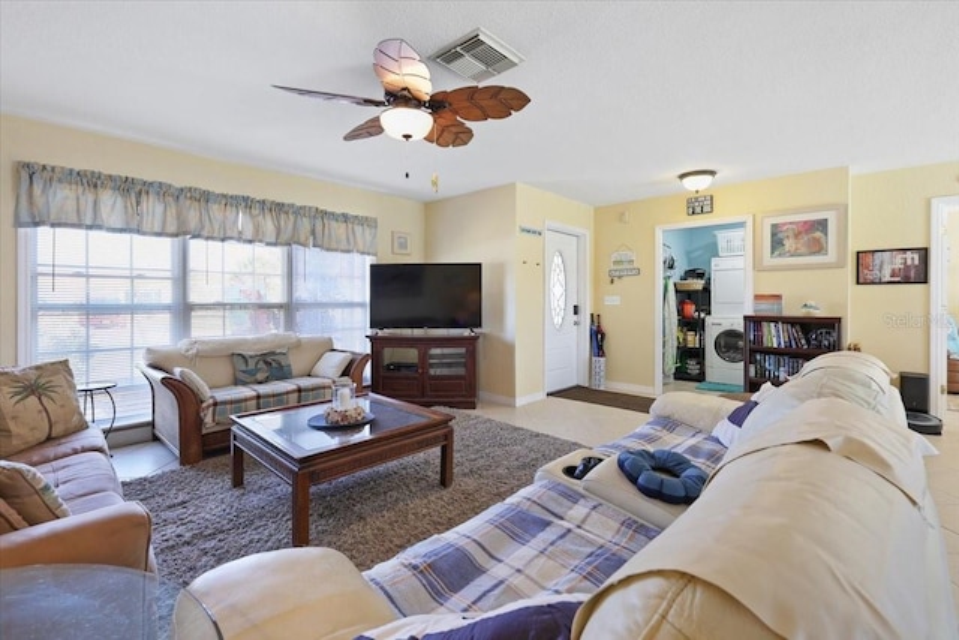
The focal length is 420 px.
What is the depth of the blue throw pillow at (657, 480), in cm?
143.8
